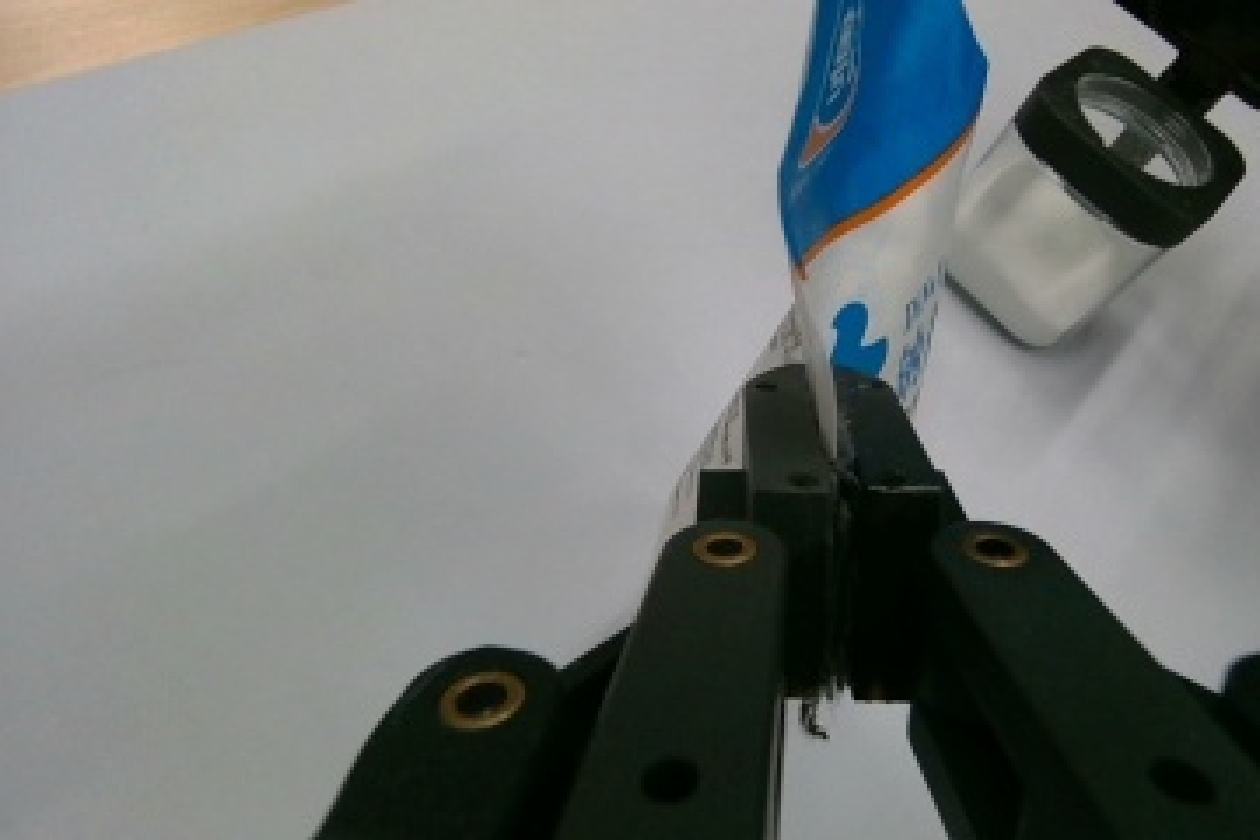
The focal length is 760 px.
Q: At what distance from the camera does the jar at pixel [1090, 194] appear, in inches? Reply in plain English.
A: The jar at pixel [1090, 194] sits 9.9 inches from the camera.
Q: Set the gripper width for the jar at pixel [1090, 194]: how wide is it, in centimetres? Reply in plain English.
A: The jar at pixel [1090, 194] measures 6.9 centimetres across.
